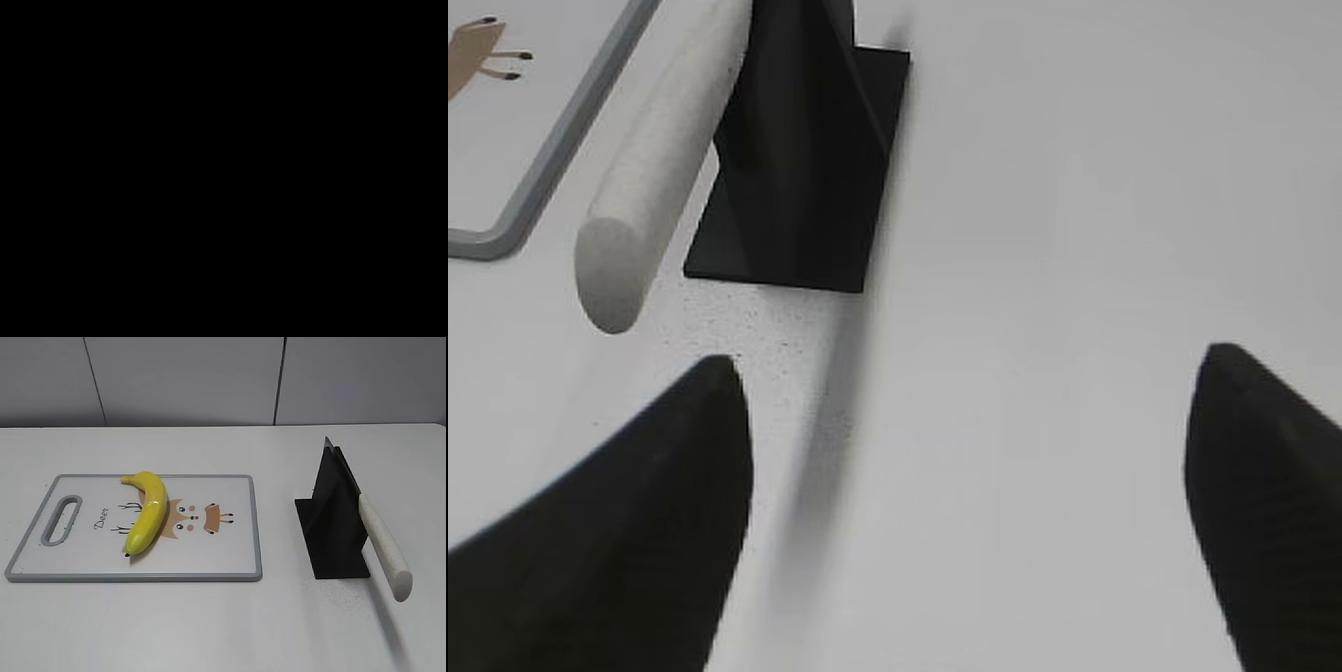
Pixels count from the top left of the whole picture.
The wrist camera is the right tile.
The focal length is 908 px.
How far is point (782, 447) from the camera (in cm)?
35.5
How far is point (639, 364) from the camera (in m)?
0.37
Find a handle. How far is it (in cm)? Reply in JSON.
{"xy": [671, 145], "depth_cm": 25.3}
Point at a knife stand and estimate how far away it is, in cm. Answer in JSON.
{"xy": [804, 96], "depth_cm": 38.4}
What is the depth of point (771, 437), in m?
0.36
